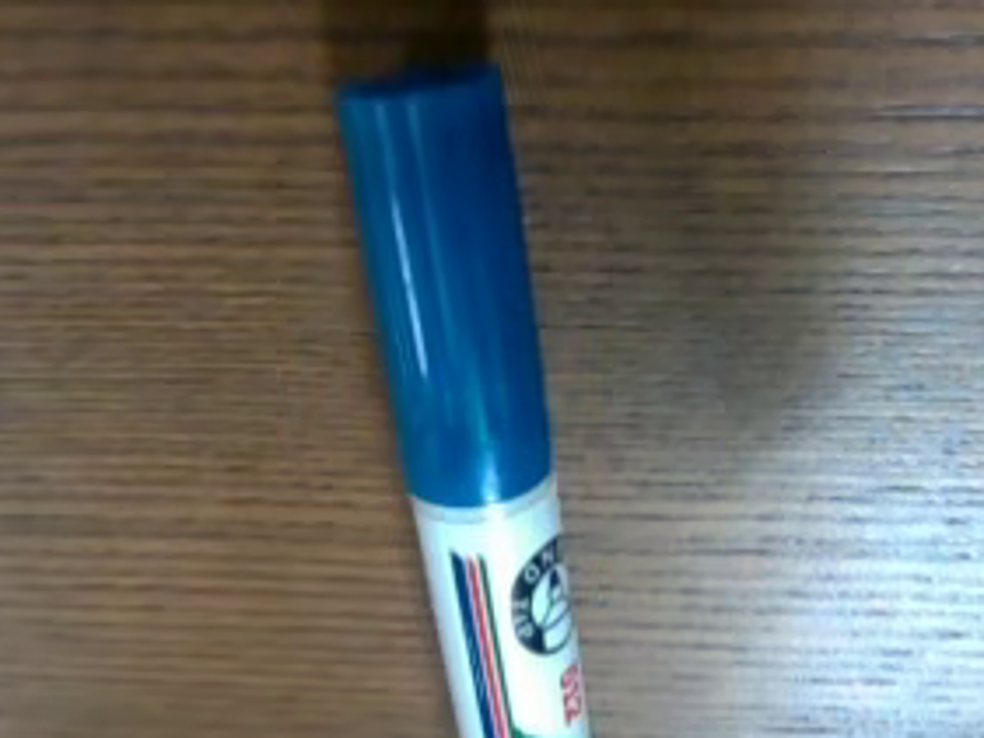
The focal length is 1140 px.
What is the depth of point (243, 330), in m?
0.118
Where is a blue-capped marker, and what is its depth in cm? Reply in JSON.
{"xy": [418, 120], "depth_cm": 9.1}
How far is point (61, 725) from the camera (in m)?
0.150
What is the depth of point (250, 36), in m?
0.102
